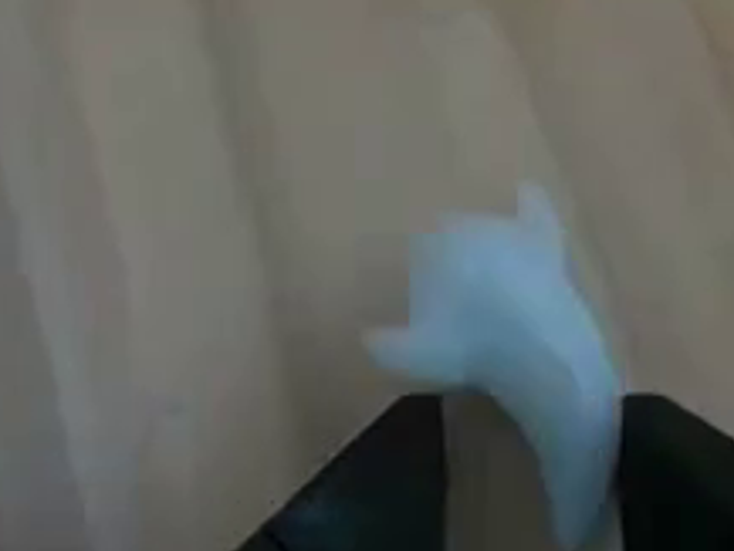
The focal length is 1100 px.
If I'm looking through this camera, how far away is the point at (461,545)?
10.7 cm
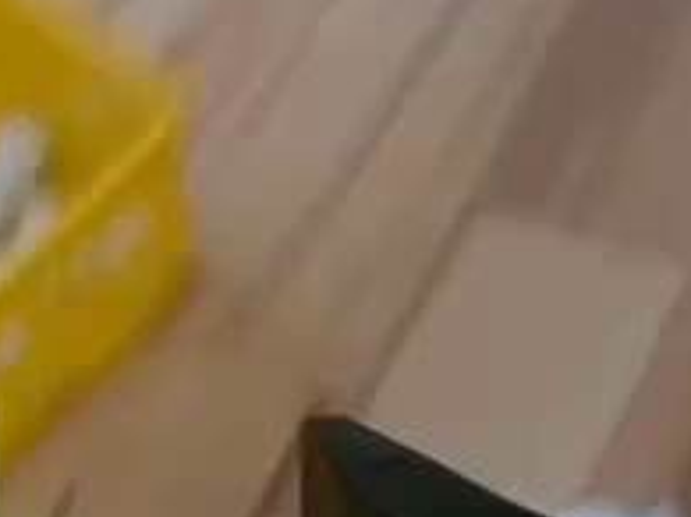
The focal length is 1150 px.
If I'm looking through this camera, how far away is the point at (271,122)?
27.6 cm
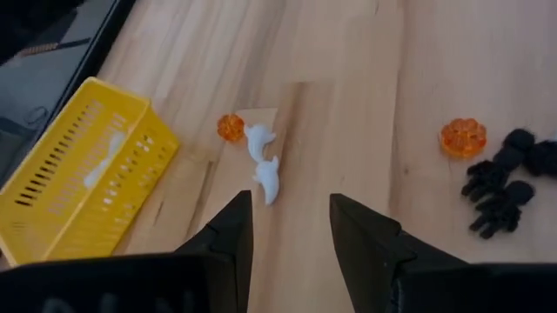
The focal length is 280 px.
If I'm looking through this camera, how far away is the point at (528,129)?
15.9 cm
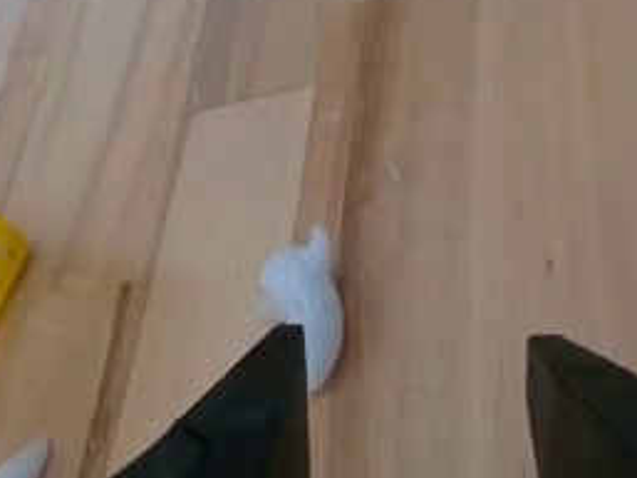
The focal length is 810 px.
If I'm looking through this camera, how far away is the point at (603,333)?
14.5 cm
